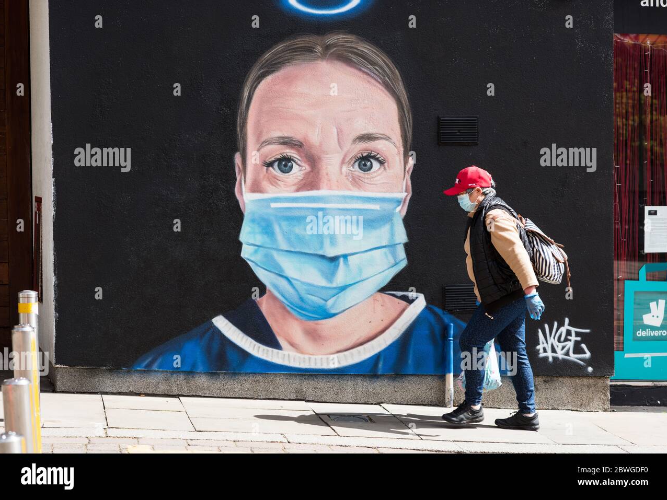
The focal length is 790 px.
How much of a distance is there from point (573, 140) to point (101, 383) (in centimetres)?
473

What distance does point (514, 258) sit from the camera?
5.93 m

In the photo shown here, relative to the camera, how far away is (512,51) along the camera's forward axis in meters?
7.04

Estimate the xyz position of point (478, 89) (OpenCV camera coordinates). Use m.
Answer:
(1.29, -1.43, 7.03)

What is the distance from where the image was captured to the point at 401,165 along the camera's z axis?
701cm

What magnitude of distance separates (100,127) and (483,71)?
341cm

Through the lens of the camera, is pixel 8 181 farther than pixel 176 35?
Yes

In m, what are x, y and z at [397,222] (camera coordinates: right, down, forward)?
(0.57, -0.24, 7.01)

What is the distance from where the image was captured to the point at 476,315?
6241 millimetres

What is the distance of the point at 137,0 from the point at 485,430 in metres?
4.68

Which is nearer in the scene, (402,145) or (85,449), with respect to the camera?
(85,449)

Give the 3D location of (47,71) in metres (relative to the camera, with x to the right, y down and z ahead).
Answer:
(-2.53, -1.59, 7.00)

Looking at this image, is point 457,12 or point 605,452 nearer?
point 605,452

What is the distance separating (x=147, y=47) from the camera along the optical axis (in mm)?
6877

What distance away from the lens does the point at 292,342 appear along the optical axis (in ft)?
23.0

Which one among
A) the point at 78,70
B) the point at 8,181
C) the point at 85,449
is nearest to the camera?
the point at 85,449

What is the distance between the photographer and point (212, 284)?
6.99m

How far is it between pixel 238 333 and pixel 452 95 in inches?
112

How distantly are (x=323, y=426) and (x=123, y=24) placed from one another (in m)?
3.83

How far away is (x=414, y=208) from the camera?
7.02m

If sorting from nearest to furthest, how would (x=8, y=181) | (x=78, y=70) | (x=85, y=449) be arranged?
(x=85, y=449), (x=78, y=70), (x=8, y=181)

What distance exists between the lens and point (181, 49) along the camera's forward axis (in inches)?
271

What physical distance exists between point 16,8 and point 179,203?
3119mm
